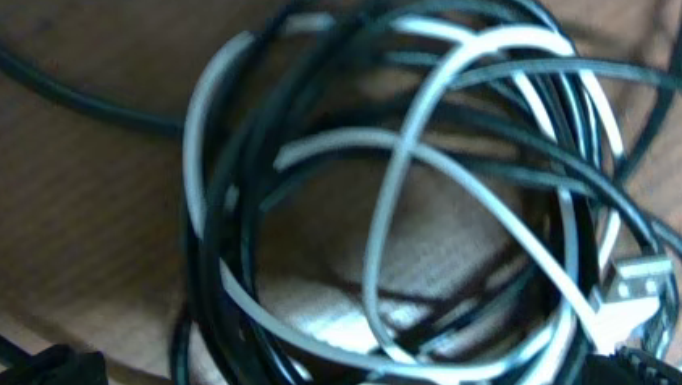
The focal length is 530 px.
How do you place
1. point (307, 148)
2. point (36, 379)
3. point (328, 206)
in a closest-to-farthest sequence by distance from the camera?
point (36, 379)
point (307, 148)
point (328, 206)

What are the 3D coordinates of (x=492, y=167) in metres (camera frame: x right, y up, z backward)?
(0.035, 0.006, -0.123)

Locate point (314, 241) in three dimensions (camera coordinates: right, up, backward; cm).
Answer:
(-0.7, -1.3, -13.5)

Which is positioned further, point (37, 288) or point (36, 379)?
point (37, 288)

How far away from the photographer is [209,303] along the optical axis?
111mm

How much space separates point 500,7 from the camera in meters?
0.123

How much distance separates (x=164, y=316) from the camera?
13.1 centimetres

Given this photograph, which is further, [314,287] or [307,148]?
[314,287]

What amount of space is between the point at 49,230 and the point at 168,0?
0.062 metres

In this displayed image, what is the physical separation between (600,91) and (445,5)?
0.151 ft

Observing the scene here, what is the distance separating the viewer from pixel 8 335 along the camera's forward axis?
4.93 inches

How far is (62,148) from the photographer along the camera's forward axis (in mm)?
124

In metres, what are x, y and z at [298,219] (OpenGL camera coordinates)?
(-0.011, -0.007, -0.134)

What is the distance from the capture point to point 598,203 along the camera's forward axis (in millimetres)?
133

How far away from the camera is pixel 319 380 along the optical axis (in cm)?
13.6

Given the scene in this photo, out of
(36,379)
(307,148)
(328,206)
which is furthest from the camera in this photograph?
(328,206)

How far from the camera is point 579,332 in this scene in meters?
0.125

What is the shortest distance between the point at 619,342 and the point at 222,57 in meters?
0.113

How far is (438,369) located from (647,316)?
0.048 metres

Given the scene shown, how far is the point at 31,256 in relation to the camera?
125 mm

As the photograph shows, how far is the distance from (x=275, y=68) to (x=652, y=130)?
0.101 meters

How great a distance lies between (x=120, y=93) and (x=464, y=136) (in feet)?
0.286
